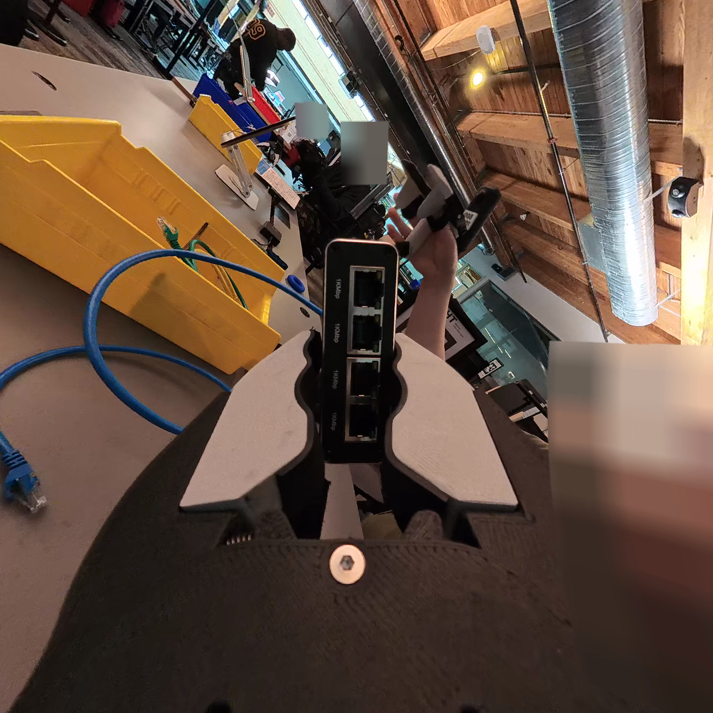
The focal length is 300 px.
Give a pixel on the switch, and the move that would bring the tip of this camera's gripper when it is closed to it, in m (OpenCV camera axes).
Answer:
(361,354), offset (0.002, 0.008, -0.031)

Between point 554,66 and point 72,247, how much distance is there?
4.760 m

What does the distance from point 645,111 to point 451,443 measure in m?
3.263

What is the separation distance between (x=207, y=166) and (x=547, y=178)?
17.577 feet

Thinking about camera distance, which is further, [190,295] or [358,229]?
[358,229]

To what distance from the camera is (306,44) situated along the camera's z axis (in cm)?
489.6

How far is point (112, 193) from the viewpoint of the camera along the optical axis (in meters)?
0.413

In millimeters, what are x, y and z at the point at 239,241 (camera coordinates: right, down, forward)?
(-189, -186, 484)

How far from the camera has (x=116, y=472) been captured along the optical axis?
234 millimetres

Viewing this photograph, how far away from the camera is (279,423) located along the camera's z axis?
3.22 inches

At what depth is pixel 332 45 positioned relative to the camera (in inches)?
193.89

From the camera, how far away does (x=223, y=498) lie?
0.210ft

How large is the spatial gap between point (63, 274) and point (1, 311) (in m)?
0.070

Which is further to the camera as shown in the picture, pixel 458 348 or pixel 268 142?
pixel 268 142

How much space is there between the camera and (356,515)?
433 millimetres

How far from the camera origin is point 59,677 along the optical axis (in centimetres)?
4.2

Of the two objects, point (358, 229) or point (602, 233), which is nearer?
point (358, 229)

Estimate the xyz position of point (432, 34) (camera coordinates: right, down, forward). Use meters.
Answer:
(1.192, -5.033, 4.673)
